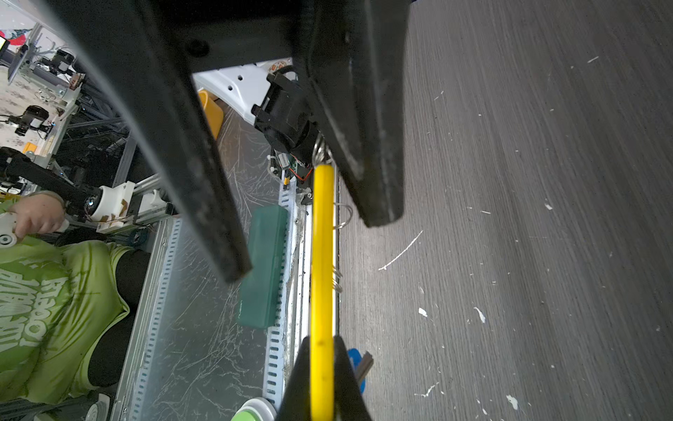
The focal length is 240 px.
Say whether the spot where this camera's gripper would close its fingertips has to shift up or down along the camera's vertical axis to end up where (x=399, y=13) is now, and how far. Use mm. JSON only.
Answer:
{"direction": "up", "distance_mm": 90}

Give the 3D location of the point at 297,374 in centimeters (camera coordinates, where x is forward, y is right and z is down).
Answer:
(6.9, -0.7, 4.4)

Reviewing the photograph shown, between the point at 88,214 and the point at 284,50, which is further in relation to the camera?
the point at 88,214

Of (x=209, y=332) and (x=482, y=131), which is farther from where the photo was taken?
(x=209, y=332)

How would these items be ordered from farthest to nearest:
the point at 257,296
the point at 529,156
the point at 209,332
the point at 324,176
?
1. the point at 209,332
2. the point at 257,296
3. the point at 529,156
4. the point at 324,176

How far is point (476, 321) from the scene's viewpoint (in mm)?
263

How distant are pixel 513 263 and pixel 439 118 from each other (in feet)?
0.689

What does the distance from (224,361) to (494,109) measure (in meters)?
0.566

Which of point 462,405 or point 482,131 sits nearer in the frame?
point 462,405

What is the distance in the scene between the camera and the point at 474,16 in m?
0.371

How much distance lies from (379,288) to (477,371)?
13.0cm

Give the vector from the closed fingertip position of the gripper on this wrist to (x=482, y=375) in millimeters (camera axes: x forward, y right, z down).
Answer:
(154, 172, 111)

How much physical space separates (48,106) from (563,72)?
3.629 meters

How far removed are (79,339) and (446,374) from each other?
959 mm

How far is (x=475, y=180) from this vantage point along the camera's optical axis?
0.999 ft

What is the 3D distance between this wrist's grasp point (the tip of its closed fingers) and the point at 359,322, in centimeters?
25.7

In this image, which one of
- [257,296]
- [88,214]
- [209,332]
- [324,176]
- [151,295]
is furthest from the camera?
[88,214]

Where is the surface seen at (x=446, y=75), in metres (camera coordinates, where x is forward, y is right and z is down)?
(0.367, 0.195, -0.201)

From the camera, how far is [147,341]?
55.4cm

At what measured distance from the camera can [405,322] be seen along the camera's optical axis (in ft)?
0.981

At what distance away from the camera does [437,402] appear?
10.26 inches

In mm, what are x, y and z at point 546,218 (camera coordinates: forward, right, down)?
(258, 248, 6)

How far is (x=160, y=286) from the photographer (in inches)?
23.26

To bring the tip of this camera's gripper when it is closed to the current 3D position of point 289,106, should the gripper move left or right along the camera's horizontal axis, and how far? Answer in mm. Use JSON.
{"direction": "left", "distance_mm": 45}

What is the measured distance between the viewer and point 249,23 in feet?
0.266

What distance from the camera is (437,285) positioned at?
0.293m

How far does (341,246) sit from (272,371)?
0.694 ft
